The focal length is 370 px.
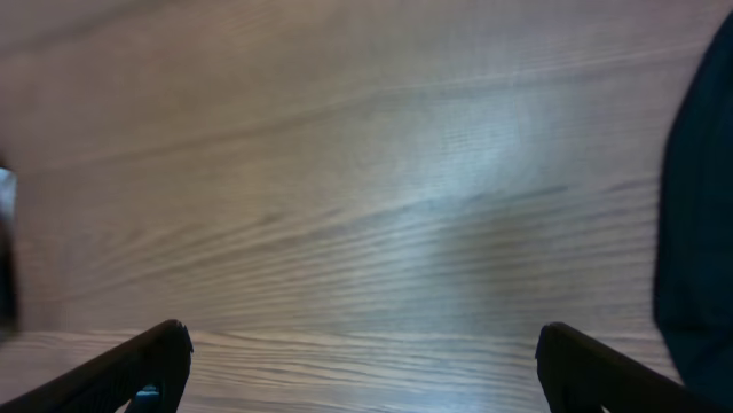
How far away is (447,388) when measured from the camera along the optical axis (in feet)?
1.08

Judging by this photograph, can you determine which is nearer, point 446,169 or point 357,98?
point 446,169

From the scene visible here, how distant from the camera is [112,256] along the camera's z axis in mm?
448

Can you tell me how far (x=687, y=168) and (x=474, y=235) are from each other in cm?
15.7

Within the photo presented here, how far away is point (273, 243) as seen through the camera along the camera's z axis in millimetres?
378

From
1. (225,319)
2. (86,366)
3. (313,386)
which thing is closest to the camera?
(86,366)

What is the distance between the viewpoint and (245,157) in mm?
386

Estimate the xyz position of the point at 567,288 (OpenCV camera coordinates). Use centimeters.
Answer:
(16.4, 6.7, 29.6)

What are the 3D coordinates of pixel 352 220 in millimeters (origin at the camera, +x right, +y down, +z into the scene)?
(-10, 15, 351)

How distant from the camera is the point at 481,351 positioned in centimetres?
31.8

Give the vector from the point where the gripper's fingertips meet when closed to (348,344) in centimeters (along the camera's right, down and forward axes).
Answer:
(-1.4, 9.9, 26.1)

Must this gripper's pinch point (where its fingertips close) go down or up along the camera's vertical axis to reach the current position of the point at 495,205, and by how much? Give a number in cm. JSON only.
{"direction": "up", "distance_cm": 3.4}

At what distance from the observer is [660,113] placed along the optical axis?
0.27 meters

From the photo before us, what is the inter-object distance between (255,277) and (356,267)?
11.2cm

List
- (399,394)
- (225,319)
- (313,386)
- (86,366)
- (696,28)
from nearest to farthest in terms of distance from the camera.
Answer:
(86,366) < (696,28) < (399,394) < (313,386) < (225,319)

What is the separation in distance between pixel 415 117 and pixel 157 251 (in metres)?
0.33

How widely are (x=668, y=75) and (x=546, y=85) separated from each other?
0.08 m

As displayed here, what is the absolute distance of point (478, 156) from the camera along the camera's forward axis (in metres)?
0.32

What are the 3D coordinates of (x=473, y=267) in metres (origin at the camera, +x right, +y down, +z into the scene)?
(0.095, 0.054, 0.318)

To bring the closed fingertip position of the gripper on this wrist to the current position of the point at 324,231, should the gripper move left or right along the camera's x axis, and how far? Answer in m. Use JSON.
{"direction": "left", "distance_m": 0.037}

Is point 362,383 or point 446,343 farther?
point 362,383

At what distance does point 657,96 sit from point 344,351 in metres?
0.34

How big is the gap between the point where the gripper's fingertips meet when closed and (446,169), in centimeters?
24.8

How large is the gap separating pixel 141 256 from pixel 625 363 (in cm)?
48.0

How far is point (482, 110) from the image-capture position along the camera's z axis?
1.024 feet

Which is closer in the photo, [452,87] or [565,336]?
[565,336]

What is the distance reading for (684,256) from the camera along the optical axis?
0.27 metres
